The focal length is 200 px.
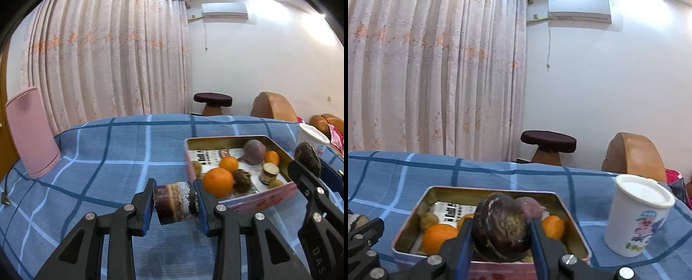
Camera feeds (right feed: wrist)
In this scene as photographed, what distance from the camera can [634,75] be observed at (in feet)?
6.500

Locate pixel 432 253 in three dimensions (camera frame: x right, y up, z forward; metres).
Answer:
(-0.093, -0.118, 0.165)

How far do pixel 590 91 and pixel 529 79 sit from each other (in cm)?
81.6

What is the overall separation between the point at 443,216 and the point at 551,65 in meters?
2.482

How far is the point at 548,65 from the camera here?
243.5 centimetres

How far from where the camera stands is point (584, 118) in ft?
7.752

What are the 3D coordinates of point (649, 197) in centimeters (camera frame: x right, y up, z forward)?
(17.6, -6.7, 21.1)

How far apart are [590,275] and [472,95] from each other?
5.848 ft

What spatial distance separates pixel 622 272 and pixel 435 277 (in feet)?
0.261

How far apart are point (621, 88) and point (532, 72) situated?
45.60 inches

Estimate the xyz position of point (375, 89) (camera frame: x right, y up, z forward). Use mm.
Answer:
(-839, 347, 905)

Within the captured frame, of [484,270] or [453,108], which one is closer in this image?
[484,270]

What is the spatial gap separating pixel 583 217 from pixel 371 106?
1.208 meters

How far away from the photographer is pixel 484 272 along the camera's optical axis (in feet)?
0.452

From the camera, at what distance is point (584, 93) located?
231.1 centimetres

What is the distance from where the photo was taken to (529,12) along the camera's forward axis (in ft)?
7.654

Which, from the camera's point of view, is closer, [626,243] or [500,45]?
[626,243]

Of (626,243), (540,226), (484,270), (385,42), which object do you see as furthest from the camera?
(385,42)

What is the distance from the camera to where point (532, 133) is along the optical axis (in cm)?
219.5

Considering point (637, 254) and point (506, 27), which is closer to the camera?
point (637, 254)

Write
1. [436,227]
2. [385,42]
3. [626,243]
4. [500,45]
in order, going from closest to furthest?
[436,227] → [626,243] → [385,42] → [500,45]

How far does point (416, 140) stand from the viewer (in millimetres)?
1267

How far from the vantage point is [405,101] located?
1.138m
